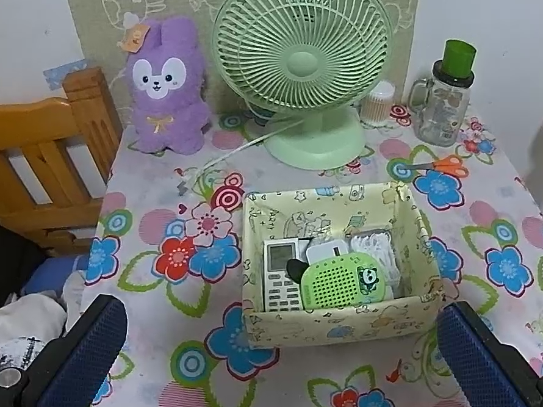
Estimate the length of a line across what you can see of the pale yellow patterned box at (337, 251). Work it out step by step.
True span ~ 17.4 cm
Edges: (332, 186), (346, 341)
Span in pixels = sqrt((346 - 332)**2 + (341 - 186)**2) = 156 px
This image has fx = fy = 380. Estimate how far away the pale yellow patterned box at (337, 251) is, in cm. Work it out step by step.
Depth = focal length * true span / span in pixels = 380 * 17.4 / 156 = 42.4 cm
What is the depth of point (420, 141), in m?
0.63
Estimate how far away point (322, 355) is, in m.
0.39
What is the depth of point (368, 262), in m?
0.40
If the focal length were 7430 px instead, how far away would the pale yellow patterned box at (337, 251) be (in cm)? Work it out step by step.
Depth = focal length * true span / span in pixels = 7430 * 17.4 / 156 = 828.7 cm
